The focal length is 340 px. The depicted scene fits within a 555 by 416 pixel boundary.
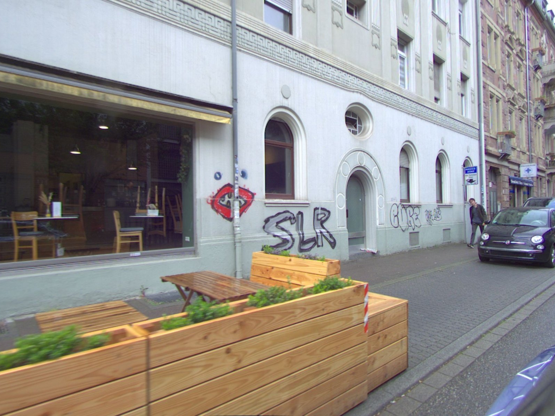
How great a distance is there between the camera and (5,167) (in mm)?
9317

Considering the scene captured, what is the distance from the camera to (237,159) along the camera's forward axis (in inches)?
271

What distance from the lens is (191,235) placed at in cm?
653

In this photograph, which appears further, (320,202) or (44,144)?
(44,144)

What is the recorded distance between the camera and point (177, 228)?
25.0ft

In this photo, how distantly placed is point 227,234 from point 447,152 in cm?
1165

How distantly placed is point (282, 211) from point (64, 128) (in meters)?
6.56

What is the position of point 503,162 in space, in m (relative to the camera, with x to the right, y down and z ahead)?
(11.97, -2.32, 19.30)

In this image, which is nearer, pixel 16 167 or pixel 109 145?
pixel 16 167

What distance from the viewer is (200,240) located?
20.9ft

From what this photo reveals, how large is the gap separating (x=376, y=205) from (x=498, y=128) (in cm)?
1333

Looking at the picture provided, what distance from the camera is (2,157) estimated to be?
365 inches

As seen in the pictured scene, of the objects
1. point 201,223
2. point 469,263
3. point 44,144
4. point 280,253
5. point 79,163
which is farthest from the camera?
point 79,163

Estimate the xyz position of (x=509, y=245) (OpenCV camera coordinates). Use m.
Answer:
(5.85, 0.92, 9.22)

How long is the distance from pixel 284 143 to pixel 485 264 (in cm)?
603

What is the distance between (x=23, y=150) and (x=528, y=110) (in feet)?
93.1

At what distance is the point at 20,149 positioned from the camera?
26.1 ft

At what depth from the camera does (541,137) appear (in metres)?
26.8

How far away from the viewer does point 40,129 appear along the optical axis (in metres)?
8.44

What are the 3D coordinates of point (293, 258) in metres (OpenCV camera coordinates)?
(0.36, 1.13, 8.02)

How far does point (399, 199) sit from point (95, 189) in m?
10.1

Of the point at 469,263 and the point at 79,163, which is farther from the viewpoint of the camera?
the point at 79,163

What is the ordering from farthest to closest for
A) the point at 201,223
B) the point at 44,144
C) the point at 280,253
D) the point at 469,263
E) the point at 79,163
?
the point at 79,163, the point at 44,144, the point at 469,263, the point at 280,253, the point at 201,223
